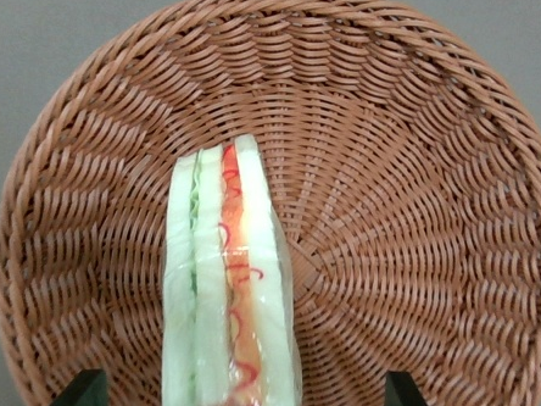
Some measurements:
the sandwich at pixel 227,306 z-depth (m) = 0.19
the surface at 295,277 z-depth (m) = 0.28
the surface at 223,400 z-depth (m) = 0.16
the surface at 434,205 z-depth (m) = 0.28
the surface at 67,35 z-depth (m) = 0.28
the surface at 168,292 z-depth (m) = 0.20
